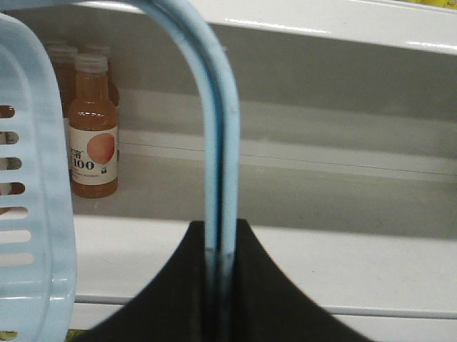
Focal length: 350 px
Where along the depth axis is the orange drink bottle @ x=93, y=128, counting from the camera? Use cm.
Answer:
44.5
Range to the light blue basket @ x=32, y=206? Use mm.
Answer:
218
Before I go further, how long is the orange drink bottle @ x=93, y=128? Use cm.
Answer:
19.1
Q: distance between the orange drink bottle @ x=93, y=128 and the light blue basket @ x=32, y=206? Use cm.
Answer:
24.1
